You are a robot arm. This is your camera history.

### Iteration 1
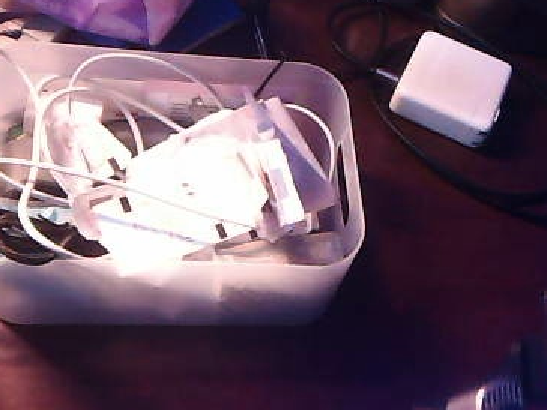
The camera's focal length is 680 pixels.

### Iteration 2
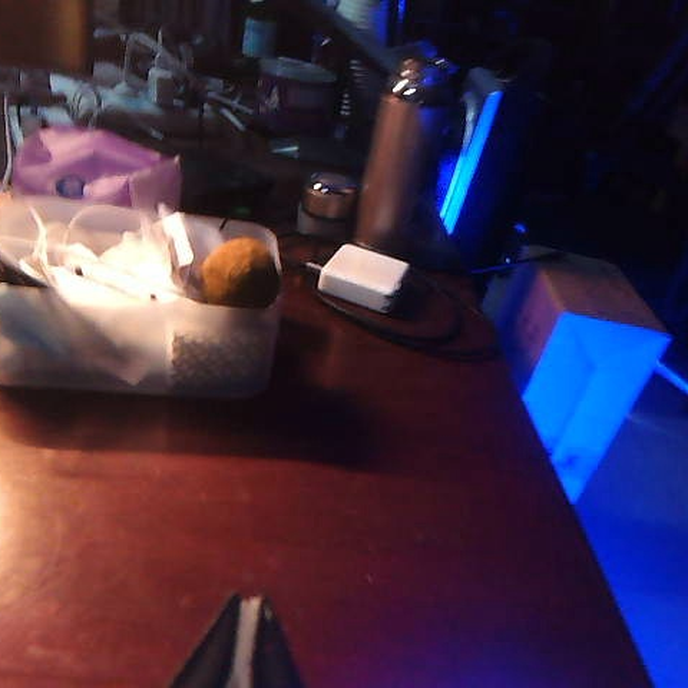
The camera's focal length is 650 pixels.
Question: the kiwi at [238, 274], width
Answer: 58 mm

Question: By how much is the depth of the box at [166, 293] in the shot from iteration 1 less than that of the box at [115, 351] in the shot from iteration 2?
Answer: 84 mm

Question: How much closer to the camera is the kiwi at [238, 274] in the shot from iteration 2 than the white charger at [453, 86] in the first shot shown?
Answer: 73 mm

